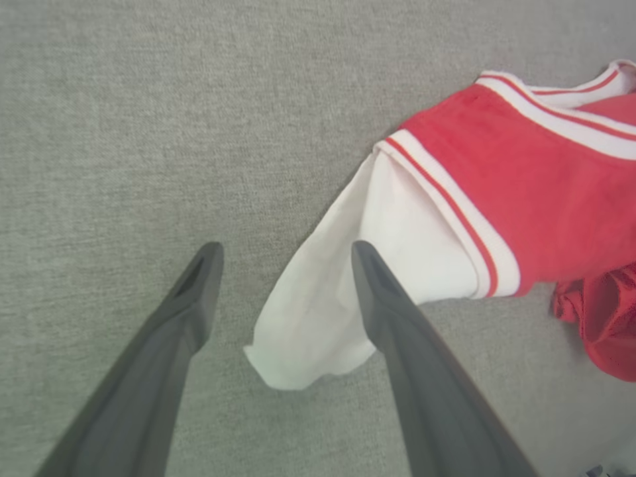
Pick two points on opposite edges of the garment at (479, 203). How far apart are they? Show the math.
Actual span ≈ 10.2 cm
Edges: (441, 102), (515, 294)
Span in the image = √((515 − 441)² + (294 − 102)²) = 206 px
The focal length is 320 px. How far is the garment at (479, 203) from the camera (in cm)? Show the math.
Distance = focal length × actual span ÷ span in the image = 320 × 10.2 ÷ 206 = 15.8 cm
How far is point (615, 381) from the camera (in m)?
0.203
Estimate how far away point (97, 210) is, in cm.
12.5
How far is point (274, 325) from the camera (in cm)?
13.5
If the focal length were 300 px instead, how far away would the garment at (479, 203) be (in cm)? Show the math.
Distance = focal length × actual span ÷ span in the image = 300 × 10.2 ÷ 206 = 14.9 cm
